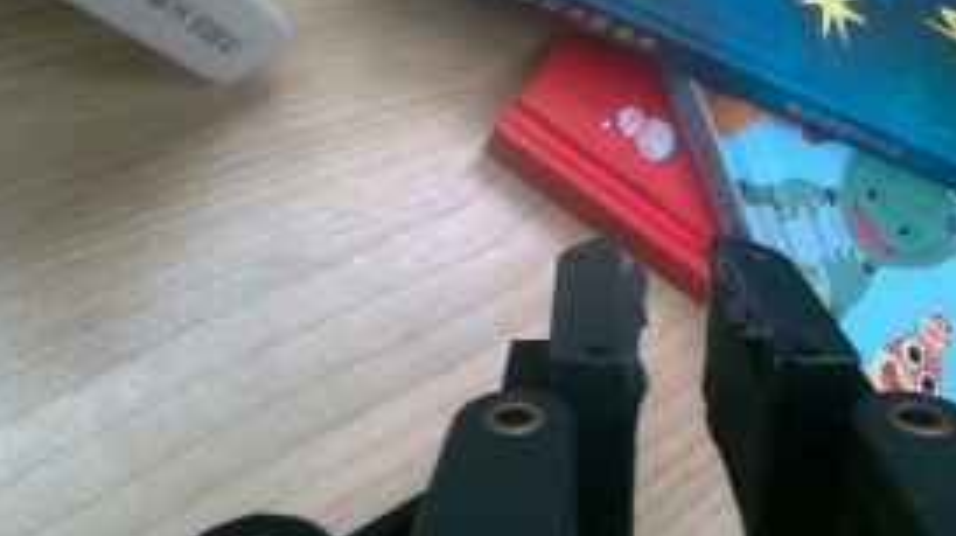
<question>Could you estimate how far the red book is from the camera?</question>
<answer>Around 0.150 m.</answer>
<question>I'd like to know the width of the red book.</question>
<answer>The red book: about 0.030 m.</answer>
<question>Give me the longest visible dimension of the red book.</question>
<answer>Around 0.044 m, longest side.</answer>
